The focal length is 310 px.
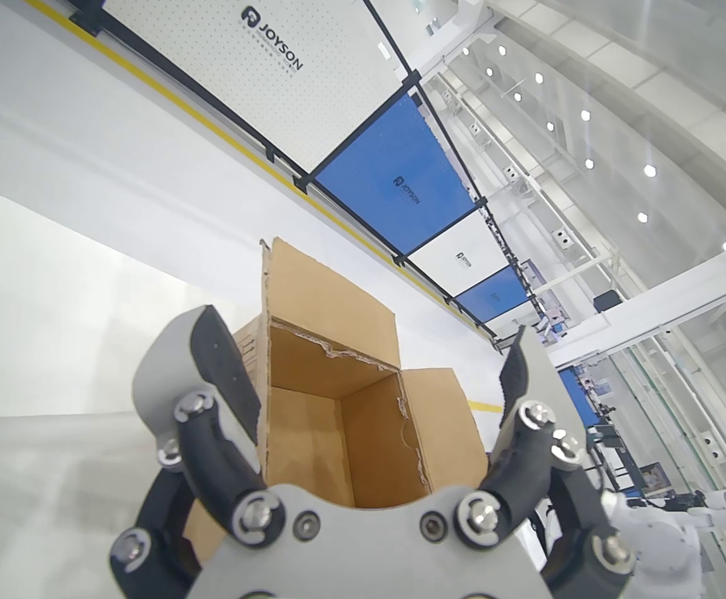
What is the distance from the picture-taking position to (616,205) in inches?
210.79

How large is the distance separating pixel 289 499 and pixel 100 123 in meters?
1.818

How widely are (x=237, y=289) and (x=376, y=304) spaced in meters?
1.064

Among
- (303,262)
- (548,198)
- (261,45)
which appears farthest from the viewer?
(548,198)

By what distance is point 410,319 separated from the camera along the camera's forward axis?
9.787 ft

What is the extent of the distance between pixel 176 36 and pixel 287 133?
792mm

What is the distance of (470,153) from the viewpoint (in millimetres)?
5840

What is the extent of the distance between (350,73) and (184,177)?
4.084 feet

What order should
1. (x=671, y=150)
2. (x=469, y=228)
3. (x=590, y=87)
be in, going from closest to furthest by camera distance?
(x=469, y=228) → (x=671, y=150) → (x=590, y=87)

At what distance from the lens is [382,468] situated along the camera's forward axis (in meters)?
0.516

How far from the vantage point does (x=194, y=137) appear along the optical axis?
1.746 m

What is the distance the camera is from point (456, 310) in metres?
4.584

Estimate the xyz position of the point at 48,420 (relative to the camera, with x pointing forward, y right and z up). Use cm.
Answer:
(27.8, -31.0, -11.8)

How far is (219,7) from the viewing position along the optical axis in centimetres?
157.0

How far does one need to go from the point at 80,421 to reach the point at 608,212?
7359 mm

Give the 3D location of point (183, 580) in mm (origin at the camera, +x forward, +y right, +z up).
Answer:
(60, -40, -61)

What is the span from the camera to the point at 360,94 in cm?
207.6

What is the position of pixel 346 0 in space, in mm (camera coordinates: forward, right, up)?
(1661, -95, 1662)

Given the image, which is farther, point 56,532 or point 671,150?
point 671,150

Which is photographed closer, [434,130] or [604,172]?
[434,130]

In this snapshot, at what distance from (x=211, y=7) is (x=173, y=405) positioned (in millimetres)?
2286

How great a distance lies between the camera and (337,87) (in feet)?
6.623

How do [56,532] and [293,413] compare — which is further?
[293,413]
